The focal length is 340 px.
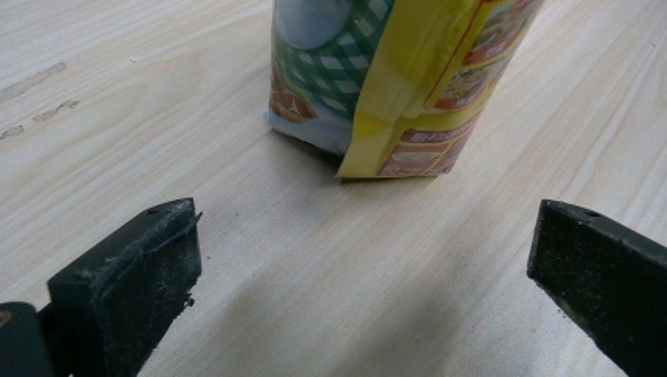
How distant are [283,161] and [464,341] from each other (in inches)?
3.67

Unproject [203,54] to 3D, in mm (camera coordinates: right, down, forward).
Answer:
(-65, -67, 170)

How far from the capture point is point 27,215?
0.125m

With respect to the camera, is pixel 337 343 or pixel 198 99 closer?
pixel 337 343

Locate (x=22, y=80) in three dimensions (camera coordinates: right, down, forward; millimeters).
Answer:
(-143, -50, 156)

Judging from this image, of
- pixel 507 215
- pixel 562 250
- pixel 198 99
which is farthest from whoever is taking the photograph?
pixel 198 99

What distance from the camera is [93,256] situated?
2.37 inches

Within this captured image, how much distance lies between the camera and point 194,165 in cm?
13.8

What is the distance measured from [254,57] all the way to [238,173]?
0.068 m

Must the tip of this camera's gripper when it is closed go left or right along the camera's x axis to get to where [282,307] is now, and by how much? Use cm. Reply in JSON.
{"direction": "left", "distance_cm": 2.7}

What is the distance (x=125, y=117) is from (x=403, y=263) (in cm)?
13.3

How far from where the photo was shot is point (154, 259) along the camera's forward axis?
6.9 cm

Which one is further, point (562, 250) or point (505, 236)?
point (505, 236)

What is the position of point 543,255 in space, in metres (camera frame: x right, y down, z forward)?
(0.053, 0.017, 0.085)

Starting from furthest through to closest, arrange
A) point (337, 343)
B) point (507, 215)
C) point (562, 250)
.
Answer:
point (507, 215) > point (337, 343) > point (562, 250)

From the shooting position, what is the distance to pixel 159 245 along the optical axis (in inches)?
2.80

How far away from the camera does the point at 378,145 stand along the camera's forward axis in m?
0.107

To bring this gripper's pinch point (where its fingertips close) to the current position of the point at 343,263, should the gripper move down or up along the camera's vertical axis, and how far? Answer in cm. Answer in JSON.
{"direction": "down", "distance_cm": 1.9}

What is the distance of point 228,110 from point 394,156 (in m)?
0.081

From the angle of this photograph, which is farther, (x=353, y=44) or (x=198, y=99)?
(x=198, y=99)

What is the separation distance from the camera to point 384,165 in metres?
0.119

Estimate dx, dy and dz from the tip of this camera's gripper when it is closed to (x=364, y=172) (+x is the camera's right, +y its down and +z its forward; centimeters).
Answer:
(0.2, -1.4, 1.1)

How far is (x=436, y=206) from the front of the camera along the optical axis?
0.134m

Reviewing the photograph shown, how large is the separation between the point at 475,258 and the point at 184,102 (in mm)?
139

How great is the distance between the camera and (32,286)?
11.3 cm

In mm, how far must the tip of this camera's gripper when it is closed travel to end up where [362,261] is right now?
21

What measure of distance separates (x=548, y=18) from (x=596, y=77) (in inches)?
1.91
